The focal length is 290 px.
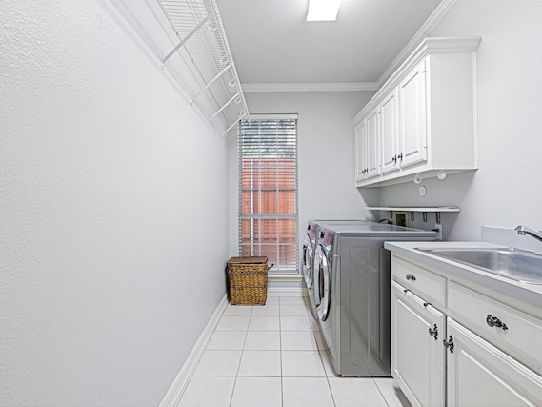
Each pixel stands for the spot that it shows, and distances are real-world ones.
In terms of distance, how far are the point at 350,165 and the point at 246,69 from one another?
1.66 metres

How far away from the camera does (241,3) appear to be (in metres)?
2.17

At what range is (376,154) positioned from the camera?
279 centimetres

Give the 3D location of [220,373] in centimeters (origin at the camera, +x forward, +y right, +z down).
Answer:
(197, -34, 114)

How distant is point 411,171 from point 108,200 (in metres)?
1.92

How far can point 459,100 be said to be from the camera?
71.8 inches

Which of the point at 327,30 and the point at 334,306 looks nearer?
the point at 334,306

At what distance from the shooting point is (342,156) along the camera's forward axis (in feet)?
12.0

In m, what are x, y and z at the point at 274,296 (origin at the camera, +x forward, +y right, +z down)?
(3.61, 0.05, 1.15)

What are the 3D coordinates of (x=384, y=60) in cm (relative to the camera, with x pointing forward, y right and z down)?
(303, 117, -148)

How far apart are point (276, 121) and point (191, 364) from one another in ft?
9.26

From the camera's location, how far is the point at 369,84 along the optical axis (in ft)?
11.7

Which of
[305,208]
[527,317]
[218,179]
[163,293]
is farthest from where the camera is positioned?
[305,208]

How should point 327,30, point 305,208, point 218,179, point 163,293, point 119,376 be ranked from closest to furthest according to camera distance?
1. point 119,376
2. point 163,293
3. point 327,30
4. point 218,179
5. point 305,208

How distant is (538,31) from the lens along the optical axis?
1.40 meters

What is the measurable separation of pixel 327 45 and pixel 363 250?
1949 millimetres

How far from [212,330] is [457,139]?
241 centimetres

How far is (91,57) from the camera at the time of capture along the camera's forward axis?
93 cm

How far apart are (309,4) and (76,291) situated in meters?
2.31

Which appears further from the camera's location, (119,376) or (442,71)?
(442,71)

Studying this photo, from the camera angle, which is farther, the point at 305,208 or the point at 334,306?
the point at 305,208

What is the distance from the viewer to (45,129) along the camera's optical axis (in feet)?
2.42

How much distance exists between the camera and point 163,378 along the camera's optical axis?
151 cm
